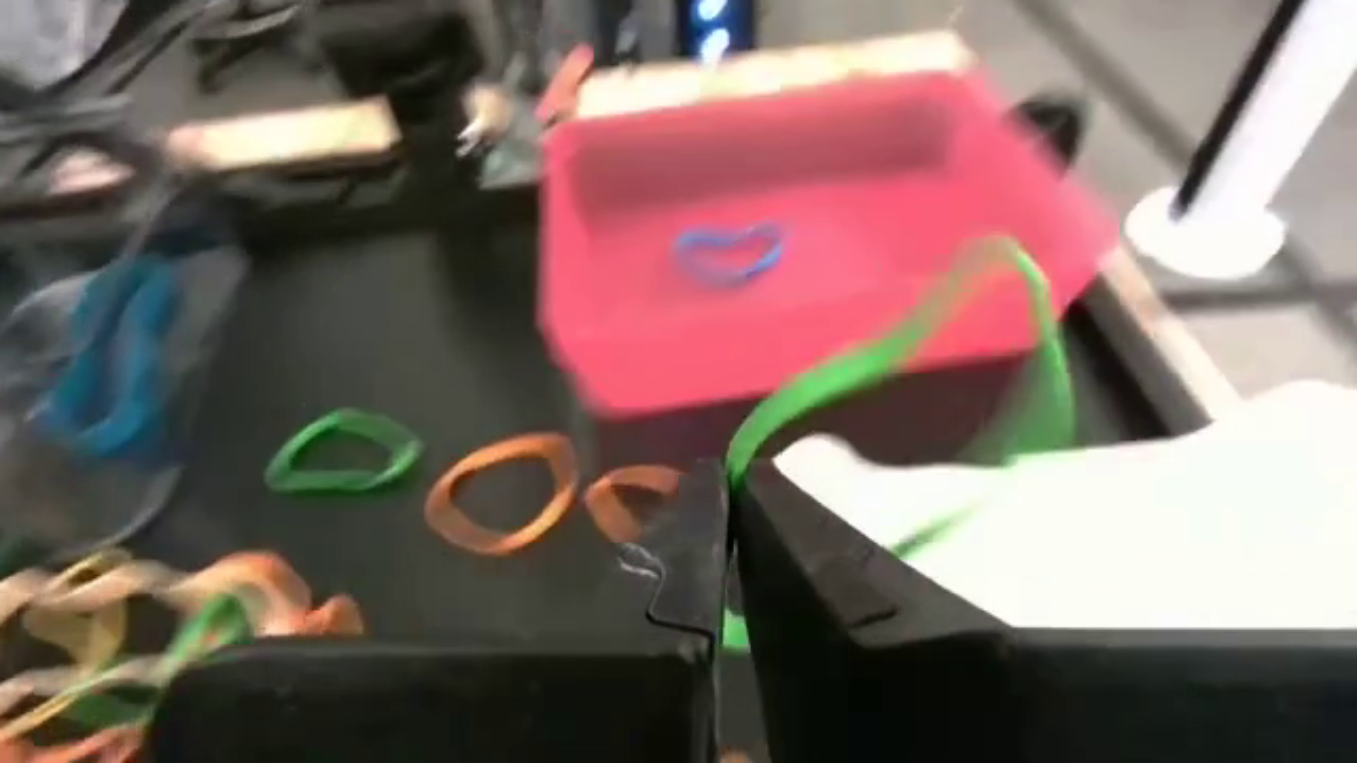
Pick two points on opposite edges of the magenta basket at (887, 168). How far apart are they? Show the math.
Actual size ≈ 25.4 cm
Edges: (544, 276), (1087, 197)
Size in pixels = √((1087 − 544)² + (276 − 197)²) = 549 px
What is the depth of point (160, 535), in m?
0.321
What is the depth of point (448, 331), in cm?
39.7
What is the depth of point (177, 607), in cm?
29.5
